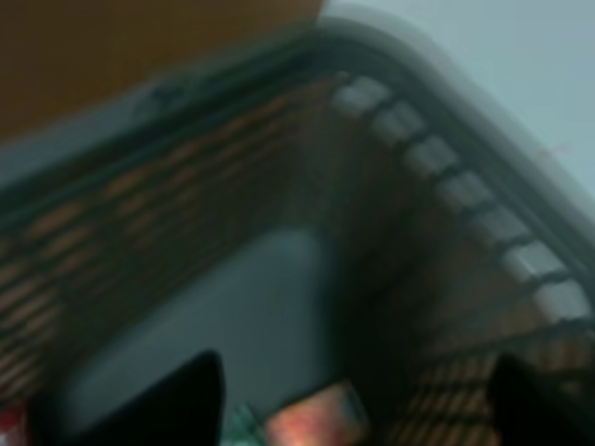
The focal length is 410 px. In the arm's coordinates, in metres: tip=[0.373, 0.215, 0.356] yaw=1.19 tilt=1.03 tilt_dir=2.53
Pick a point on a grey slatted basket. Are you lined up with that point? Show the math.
Grey slatted basket: pixel (307, 138)
Going straight down, the gripper lands at: (218, 443)
Gap right in the picture ~ 0.020 m
Gap up in the picture ~ 0.217 m
Picture right, in the arm's axes = (cos(yaw), sin(yaw)) = (cos(1.19), sin(1.19)) = (0.372, 0.928)
Picture up, in the arm's axes = (-sin(yaw), cos(yaw)) = (-0.928, 0.372)
Move = gap right * picture right + gap up * picture up = 0.020 * (0.372, 0.928) + 0.217 * (-0.928, 0.372) = (-0.194, 0.099) m
Goal = tip + move = (0.373, 0.215) + (-0.194, 0.099) = (0.179, 0.314) m
Distance to move = sqrt((-0.194)**2 + 0.099**2) = 0.218 m
Lined up (within 0.02 m)? 0.218 >= 0.02, so no
